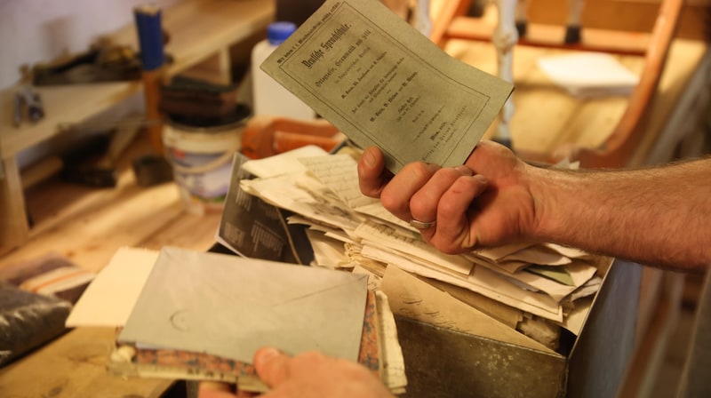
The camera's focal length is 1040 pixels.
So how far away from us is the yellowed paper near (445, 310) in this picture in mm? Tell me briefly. Depth: 980 mm.
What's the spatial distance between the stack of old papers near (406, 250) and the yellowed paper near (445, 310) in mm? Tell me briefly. About 78 mm apart.
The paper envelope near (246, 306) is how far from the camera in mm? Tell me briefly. 900 mm.
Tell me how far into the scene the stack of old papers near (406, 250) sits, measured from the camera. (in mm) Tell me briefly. Around 1025 mm.
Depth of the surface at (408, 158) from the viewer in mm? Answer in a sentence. The camera is 1009 mm from the surface at (408, 158).
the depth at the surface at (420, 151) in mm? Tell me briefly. Depth: 1010 mm.
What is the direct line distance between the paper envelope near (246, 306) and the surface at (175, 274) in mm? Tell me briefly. About 70 mm apart.
